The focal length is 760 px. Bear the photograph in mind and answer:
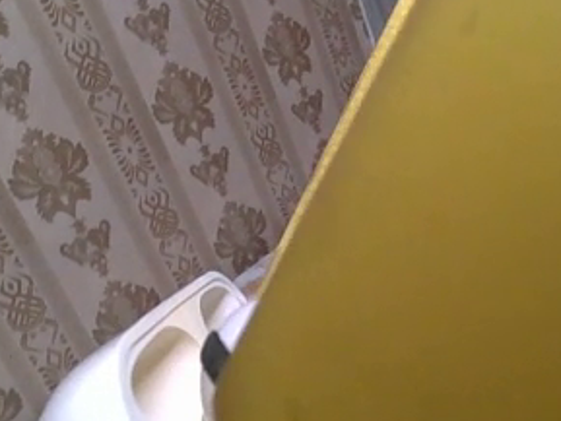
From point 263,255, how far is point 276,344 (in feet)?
2.344

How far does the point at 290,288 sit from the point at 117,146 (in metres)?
0.624

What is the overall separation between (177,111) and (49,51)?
0.121 m

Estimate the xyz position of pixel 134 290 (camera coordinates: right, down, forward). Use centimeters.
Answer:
(-12.2, 6.9, 65.6)

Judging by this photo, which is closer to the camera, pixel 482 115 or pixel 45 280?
pixel 482 115

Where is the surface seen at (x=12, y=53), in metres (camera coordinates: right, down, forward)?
(-0.195, -0.115, 0.590)

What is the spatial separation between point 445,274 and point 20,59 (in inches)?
23.83

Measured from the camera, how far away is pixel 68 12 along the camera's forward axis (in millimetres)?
620

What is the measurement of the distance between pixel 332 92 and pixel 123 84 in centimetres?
25.2

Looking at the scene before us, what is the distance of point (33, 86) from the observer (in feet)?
1.972

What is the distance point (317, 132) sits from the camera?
805mm

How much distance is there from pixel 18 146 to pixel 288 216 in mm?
280

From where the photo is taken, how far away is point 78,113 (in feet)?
2.051

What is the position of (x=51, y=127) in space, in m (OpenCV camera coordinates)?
(-0.174, -0.063, 0.610)

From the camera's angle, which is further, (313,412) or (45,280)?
(45,280)

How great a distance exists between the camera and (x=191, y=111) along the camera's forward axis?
69.8 cm

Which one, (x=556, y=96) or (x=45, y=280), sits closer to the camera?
(x=556, y=96)

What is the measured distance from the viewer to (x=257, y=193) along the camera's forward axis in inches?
29.47

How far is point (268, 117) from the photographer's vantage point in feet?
2.490

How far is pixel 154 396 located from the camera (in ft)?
0.203

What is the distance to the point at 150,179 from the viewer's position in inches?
26.33
